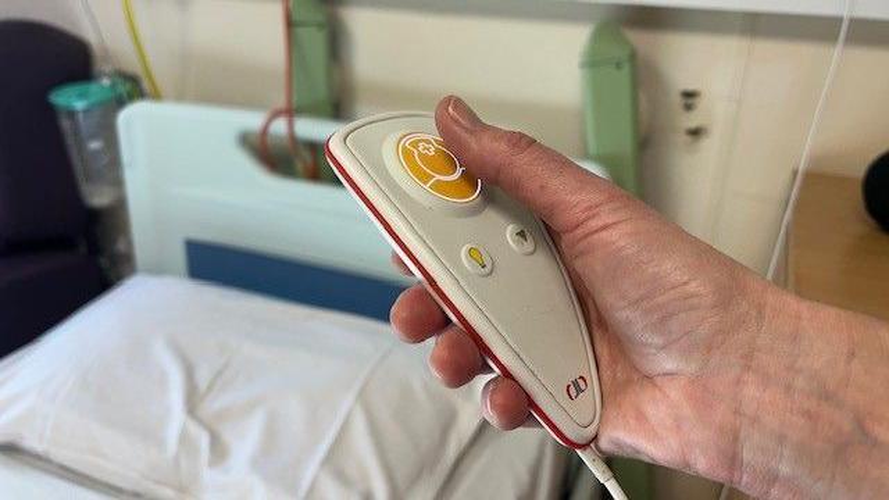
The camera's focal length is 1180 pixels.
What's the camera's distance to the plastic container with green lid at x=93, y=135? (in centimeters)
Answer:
Estimated at 206.2 centimeters.
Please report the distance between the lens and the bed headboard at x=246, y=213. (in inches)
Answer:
Estimated at 72.9 inches.
